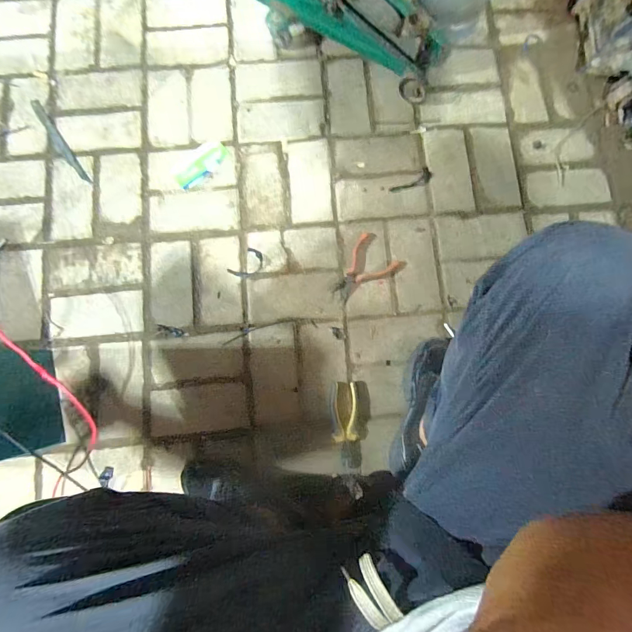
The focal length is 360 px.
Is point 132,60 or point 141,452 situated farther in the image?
point 132,60

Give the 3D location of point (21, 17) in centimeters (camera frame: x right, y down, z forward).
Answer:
(-64.5, -65.4, 78.9)

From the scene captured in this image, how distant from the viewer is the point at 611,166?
2.496 ft

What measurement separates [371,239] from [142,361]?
0.514 metres

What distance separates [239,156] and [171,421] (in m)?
0.554

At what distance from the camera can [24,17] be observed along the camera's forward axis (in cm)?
78.9

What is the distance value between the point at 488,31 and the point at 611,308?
0.843 m

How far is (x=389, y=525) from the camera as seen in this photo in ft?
1.182

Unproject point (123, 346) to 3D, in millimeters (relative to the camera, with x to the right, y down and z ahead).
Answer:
(-373, 58, 699)

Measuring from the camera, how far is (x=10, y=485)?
69.2 cm

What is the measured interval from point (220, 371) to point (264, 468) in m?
0.198

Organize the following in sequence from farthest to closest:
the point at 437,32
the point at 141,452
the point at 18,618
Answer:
the point at 437,32, the point at 141,452, the point at 18,618

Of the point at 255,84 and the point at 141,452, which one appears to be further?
the point at 255,84

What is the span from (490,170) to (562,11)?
42.7cm

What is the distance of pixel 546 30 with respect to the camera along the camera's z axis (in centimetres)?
80.9

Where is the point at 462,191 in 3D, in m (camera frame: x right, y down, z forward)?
(0.307, -0.260, 0.754)

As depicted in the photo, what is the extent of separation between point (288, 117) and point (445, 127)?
33.9cm

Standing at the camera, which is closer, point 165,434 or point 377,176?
point 165,434

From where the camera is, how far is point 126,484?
65.9 cm

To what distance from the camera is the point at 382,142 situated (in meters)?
0.771

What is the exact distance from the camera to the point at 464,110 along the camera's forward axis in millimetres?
774

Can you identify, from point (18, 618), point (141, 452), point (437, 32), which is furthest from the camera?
point (437, 32)

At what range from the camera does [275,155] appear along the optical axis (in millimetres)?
766
